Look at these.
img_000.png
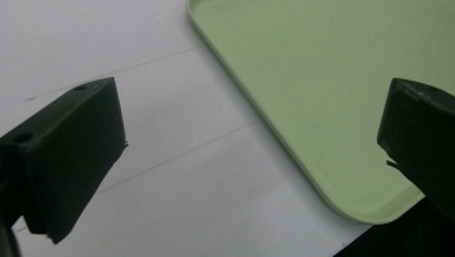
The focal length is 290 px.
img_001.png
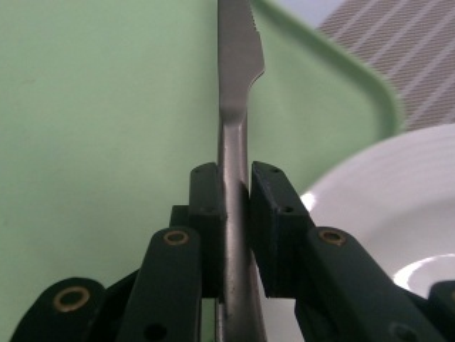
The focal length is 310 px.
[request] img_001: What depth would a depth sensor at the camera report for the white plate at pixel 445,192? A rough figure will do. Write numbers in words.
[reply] fourteen centimetres
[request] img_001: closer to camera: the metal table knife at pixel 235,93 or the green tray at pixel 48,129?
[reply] the metal table knife
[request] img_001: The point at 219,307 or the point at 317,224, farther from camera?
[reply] the point at 317,224
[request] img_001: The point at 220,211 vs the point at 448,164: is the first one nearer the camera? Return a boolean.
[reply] true
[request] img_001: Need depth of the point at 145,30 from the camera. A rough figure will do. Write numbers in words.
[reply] twenty centimetres
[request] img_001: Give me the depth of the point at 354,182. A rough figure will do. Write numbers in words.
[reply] thirteen centimetres
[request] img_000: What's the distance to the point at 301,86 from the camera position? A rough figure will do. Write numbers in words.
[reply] twenty-five centimetres
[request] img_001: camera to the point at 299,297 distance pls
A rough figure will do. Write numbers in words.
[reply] eight centimetres
